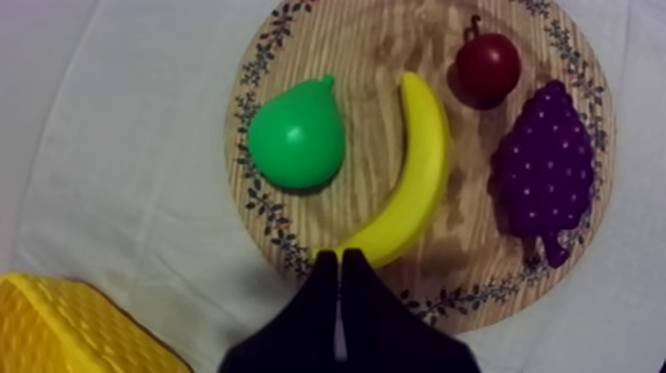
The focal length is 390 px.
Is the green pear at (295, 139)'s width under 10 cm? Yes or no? Yes
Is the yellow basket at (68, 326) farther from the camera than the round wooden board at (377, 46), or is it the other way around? The round wooden board
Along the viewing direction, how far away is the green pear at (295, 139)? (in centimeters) 24.6 cm
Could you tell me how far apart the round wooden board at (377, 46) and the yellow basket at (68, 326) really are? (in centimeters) 33.7 cm
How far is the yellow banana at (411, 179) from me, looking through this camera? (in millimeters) 260 mm
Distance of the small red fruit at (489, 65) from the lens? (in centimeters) 24.3 cm
